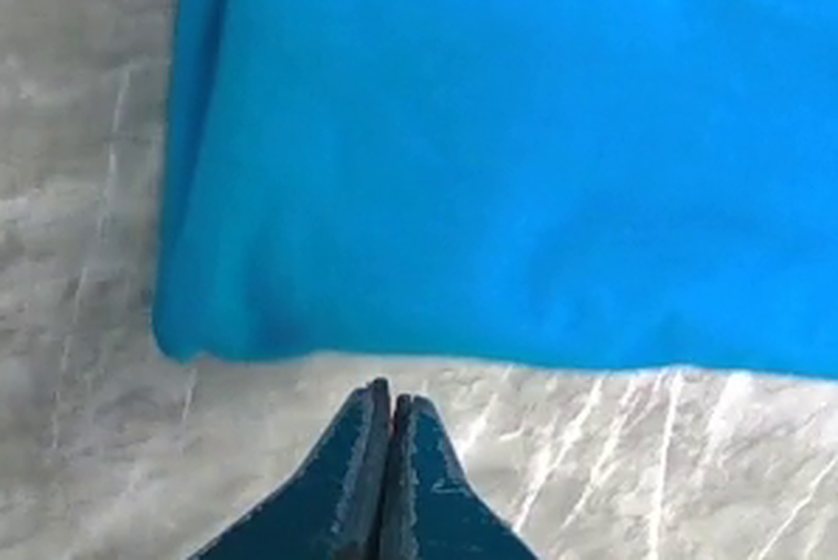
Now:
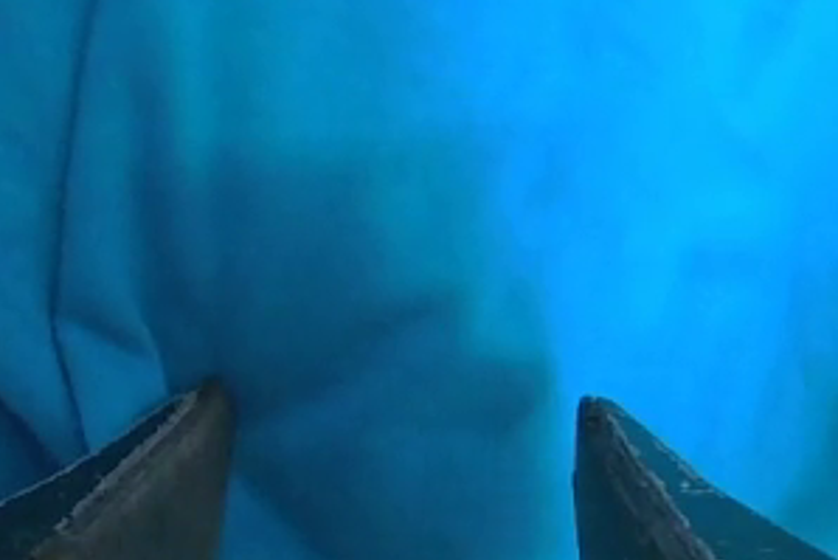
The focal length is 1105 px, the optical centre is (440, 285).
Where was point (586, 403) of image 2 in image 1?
moved
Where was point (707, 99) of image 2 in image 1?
out of view
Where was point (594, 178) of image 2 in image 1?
out of view
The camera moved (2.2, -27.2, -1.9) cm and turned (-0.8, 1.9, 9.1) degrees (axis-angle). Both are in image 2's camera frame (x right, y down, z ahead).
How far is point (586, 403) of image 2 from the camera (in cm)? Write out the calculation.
In image 1: it moved, so can't triangulate
Depth by eye ≈ 14.6 cm
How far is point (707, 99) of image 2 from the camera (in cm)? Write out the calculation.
In image 1: out of view, so can't triangulate
Depth by eye ≈ 19.2 cm
